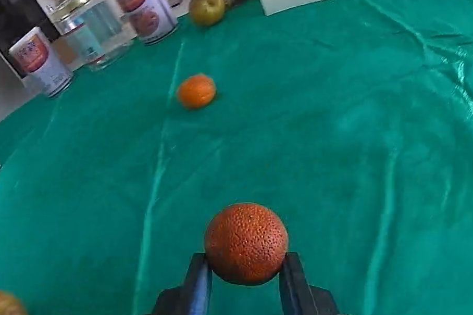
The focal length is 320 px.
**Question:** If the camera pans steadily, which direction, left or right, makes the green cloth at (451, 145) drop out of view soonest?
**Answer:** left

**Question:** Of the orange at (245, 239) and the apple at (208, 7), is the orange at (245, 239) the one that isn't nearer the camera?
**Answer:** no

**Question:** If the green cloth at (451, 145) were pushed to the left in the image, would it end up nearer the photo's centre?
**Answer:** yes

